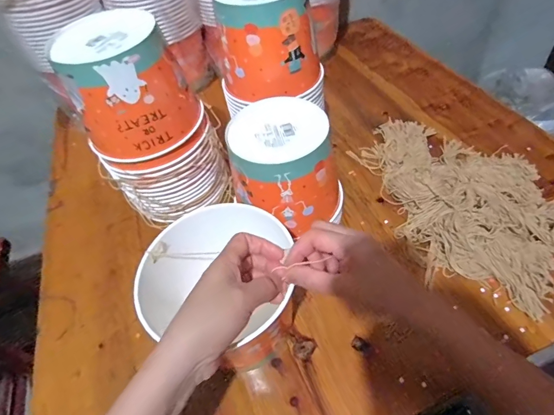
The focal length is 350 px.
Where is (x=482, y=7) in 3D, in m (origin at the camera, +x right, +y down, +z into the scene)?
(0.664, -0.649, 1.093)

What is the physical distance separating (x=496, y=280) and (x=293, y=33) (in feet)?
1.36

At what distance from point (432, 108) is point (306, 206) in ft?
1.30

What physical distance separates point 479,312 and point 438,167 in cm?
22.8

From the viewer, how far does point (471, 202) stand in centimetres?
47.9

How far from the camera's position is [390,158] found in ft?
1.90

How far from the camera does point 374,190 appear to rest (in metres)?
0.56

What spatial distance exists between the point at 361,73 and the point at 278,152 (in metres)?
0.46

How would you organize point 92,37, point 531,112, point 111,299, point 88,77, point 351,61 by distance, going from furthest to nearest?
point 531,112, point 351,61, point 111,299, point 92,37, point 88,77

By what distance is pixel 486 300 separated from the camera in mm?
437

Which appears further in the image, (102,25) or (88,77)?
(102,25)

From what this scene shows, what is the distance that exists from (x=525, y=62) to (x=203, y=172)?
1182 mm

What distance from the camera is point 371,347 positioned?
1.385 ft

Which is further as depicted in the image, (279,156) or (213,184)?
(213,184)

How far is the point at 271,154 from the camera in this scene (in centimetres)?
41.8

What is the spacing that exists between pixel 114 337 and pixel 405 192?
454 mm

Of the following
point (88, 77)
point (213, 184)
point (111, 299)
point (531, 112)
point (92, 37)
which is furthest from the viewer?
point (531, 112)

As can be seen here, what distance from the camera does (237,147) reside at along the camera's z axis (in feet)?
1.43

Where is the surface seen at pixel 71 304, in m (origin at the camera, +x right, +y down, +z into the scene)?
(-0.283, 0.134, 0.507)

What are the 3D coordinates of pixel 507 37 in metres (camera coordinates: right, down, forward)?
(0.759, -0.560, 1.115)

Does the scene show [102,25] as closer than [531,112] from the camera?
Yes

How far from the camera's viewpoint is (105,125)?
0.44 m

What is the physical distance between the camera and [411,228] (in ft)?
1.65
